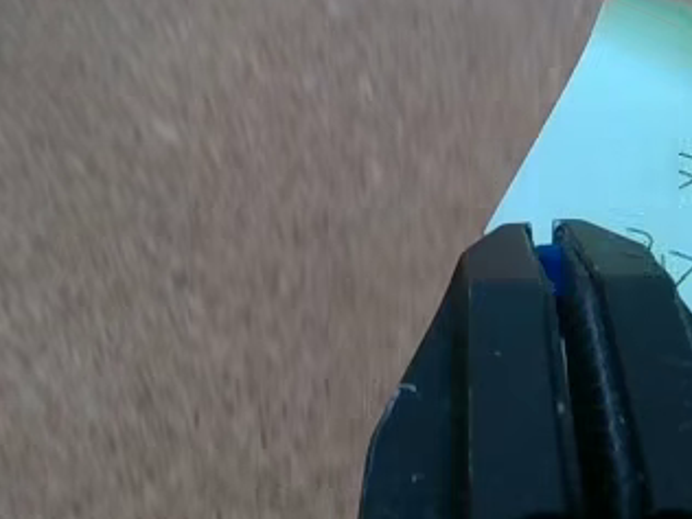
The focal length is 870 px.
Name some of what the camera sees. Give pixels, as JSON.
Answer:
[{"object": "blue pushpin", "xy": [546, 263]}]

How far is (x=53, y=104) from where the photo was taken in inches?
7.05

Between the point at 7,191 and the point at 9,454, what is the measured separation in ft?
0.170

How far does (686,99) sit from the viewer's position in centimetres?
13.9

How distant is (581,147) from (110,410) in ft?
0.285

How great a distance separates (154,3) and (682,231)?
12.9 centimetres

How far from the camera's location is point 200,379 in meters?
0.145

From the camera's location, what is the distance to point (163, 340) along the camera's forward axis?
0.490 ft

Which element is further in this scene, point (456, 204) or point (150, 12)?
point (150, 12)

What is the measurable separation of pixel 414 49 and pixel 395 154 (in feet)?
0.101

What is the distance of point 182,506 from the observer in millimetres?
134

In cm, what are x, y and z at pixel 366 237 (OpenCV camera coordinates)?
(0.4, -0.4, 15.8)

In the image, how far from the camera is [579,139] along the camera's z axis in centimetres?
14.2

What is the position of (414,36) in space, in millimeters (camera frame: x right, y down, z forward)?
(15, -50, 187)

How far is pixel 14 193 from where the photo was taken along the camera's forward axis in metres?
0.167

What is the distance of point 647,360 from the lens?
0.067 metres

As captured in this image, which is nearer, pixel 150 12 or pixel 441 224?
pixel 441 224

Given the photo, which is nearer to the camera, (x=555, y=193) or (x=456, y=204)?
(x=555, y=193)
